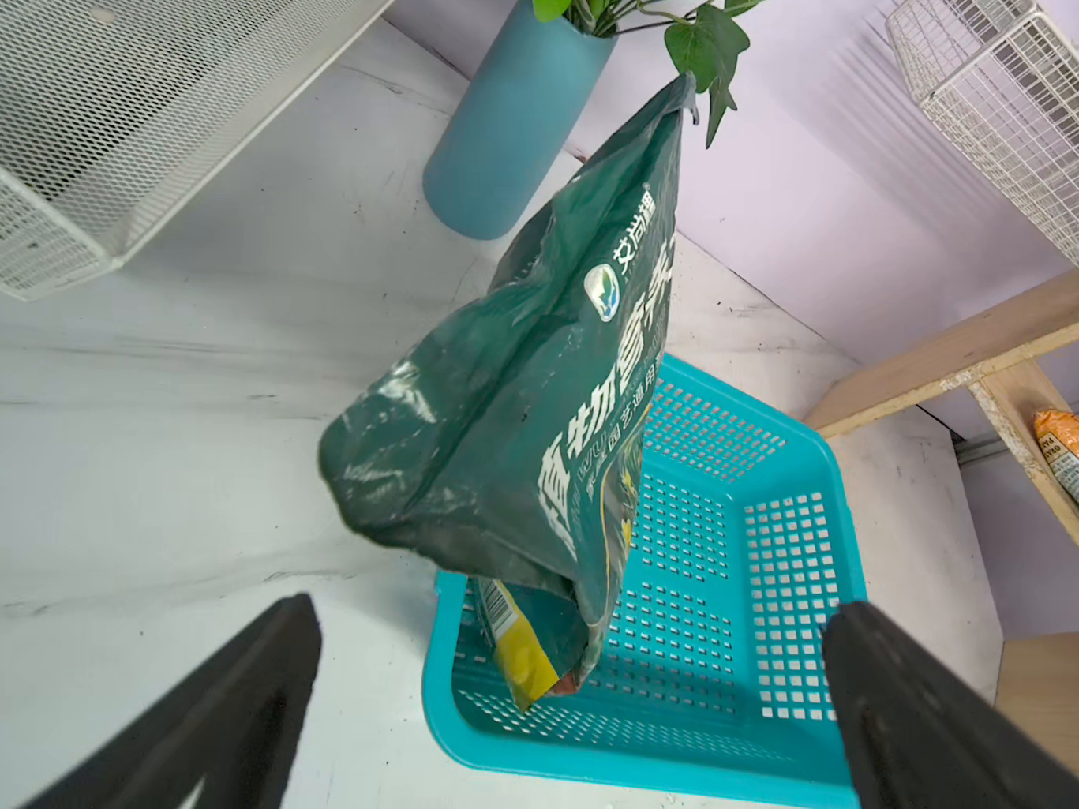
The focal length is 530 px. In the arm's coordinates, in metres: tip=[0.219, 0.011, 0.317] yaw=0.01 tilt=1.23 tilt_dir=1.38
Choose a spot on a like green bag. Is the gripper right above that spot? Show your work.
Like green bag: pixel (532, 395)
Spot straight below the gripper: (321, 752)
Gap right in the image: about -0.006 m (as if seen from straight overhead; perspective puts the point's pixel right of the landing spot)
Gap up in the image: about 0.053 m
Image right, in the arm's axes = (cos(yaw), sin(yaw)) = (cos(0.01), sin(0.01)) = (1.000, 0.010)
Image up, in the arm's axes = (-sin(yaw), cos(yaw)) = (-0.010, 1.000)
Move = gap right * image right + gap up * image up = -0.006 * (1.000, 0.010) + 0.053 * (-0.010, 1.000) = (-0.007, 0.053) m
New position = tip + move = (0.219, 0.011) + (-0.007, 0.053) = (0.212, 0.064) m
Length of the move = sqrt((-0.007)^2 + 0.053^2) = 0.053 m
Lined up (within 0.02 m)? 0.053 >= 0.02, so no
